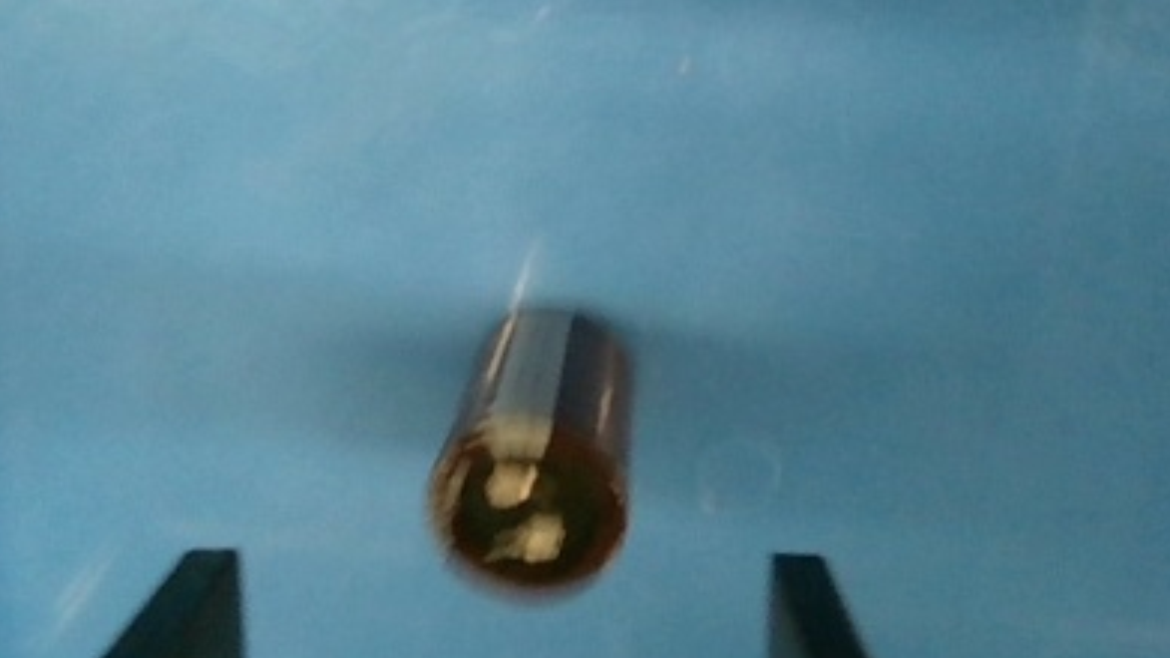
is the blue tray located at (151, 16) left or right of the small dark cylindrical capacitor in this picture?
=> Left
Is the small dark cylindrical capacitor narrower than a width of 10 mm? Reply YES or NO.
=> NO
To land on the blue tray located at (151, 16), should the small dark cylindrical capacitor move up or down on screen?
=> Up
